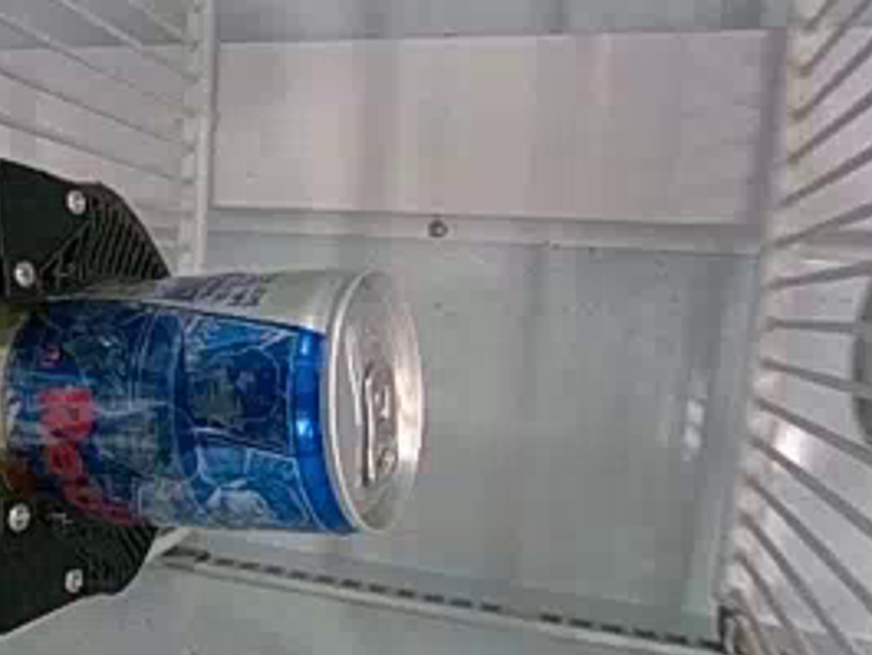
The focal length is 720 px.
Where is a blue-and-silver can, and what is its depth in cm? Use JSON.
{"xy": [192, 403], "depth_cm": 12.9}
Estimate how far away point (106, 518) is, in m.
0.15
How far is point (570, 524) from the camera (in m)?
0.36
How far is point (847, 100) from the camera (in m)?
0.28
